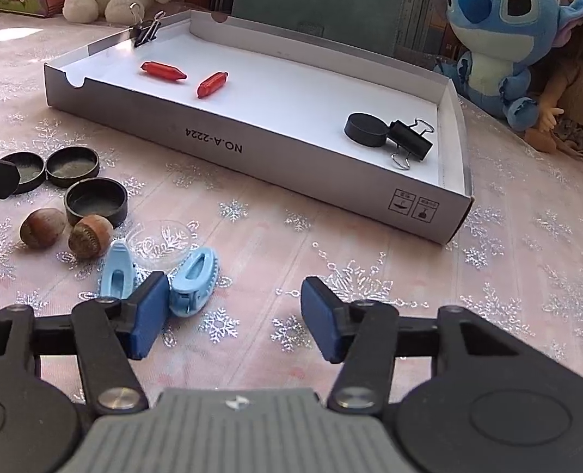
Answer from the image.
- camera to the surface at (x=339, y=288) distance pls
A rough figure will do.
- 19 centimetres
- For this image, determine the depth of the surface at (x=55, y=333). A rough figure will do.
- 8 centimetres
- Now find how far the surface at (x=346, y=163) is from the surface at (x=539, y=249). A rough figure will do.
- 16 centimetres
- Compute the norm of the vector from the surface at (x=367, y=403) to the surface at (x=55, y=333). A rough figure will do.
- 7 centimetres
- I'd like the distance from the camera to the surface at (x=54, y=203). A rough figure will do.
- 19 centimetres
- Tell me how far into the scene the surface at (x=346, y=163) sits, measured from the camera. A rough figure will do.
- 22 centimetres
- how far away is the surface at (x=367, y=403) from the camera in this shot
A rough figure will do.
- 6 centimetres
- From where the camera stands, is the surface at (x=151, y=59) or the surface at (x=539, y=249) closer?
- the surface at (x=539, y=249)
